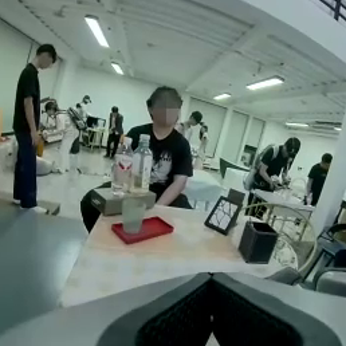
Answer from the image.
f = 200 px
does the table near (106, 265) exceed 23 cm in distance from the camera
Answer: Yes
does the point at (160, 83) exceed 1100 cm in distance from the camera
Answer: No
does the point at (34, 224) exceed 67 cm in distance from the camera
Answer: Yes
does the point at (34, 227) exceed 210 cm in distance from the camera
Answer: No
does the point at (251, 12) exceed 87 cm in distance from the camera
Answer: Yes
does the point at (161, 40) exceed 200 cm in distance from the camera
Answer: Yes
